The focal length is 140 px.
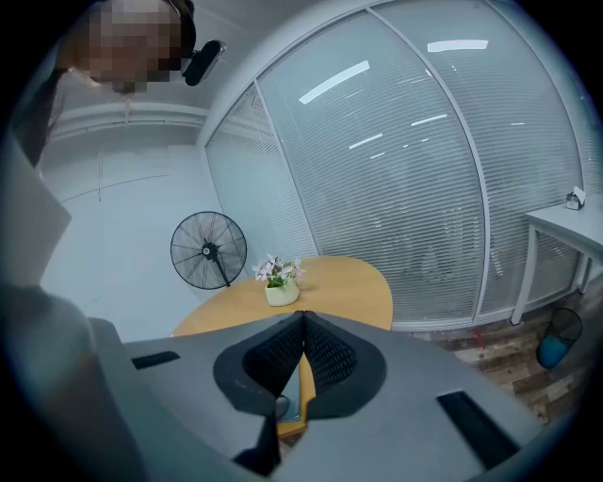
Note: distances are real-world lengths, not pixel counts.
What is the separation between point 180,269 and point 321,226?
1.326 m

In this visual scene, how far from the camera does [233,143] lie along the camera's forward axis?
3.935 ft

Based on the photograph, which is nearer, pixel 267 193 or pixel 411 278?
pixel 411 278

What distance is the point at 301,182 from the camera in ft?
3.174

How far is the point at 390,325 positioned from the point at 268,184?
1.194m

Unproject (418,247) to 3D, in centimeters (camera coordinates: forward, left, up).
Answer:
(68.9, -66.5, -3.8)

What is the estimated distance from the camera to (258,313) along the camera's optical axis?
0.499m

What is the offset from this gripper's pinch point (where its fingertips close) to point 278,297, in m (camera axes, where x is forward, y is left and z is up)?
(0.388, 0.085, -0.154)

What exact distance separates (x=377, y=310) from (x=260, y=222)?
3.942 feet

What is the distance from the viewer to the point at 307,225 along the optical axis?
3.391 ft

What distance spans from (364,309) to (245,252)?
136.1 cm

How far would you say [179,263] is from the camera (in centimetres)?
107.8

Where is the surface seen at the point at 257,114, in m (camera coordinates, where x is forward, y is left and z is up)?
(0.956, 0.396, 1.091)

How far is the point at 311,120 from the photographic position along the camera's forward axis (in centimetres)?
78.3

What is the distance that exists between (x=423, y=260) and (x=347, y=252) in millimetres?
486

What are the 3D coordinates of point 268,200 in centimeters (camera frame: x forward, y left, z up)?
(117.2, 30.4, 34.7)

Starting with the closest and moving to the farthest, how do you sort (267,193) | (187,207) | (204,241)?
(267,193) < (204,241) < (187,207)

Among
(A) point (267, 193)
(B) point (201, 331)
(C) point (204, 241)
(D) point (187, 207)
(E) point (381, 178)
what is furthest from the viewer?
(D) point (187, 207)

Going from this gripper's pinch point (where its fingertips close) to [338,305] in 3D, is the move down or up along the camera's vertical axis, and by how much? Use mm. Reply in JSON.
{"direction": "down", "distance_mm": 146}

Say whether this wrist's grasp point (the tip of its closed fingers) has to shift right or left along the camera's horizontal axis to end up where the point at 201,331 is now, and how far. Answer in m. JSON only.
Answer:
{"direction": "left", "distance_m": 0.408}

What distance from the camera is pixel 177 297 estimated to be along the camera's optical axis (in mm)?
1202

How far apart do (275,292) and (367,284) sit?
328 mm

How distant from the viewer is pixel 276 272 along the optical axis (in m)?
0.476

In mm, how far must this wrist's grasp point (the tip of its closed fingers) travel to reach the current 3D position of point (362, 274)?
501

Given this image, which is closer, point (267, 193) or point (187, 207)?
point (267, 193)

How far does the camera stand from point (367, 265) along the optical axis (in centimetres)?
59.5

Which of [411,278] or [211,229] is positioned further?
[211,229]
